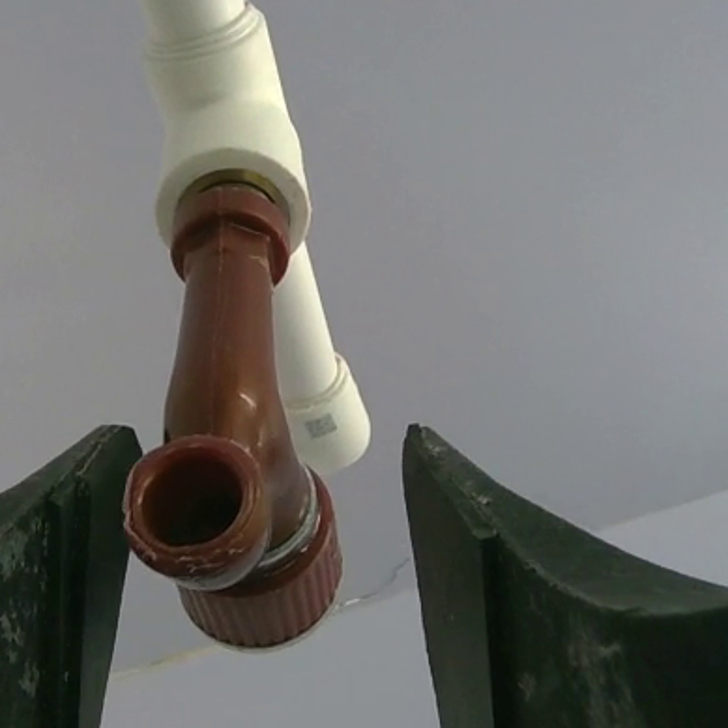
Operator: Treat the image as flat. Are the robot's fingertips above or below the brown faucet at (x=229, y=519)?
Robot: above
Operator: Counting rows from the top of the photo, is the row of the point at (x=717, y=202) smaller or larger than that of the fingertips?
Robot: smaller
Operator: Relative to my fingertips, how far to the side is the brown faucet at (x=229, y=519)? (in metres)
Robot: left by 0.004 m
